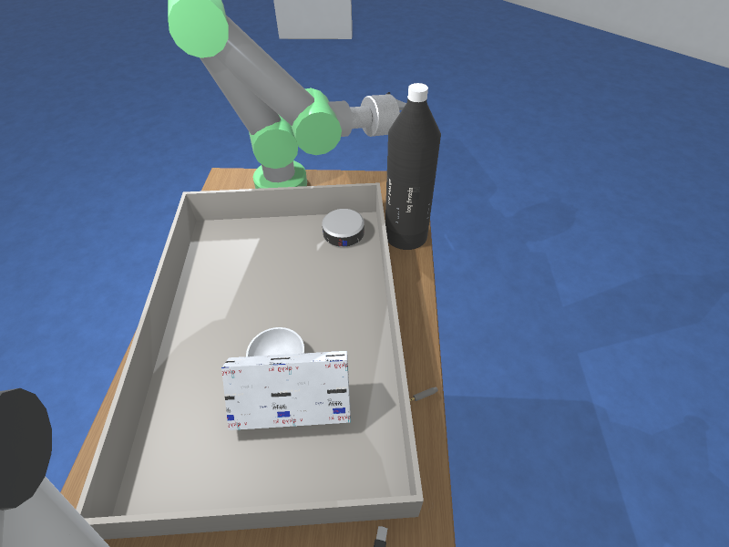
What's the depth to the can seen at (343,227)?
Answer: 86.9 centimetres
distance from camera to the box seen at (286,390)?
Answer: 60.8 centimetres
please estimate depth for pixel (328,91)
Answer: 272.5 centimetres
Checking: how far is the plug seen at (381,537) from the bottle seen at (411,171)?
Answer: 53.7 centimetres
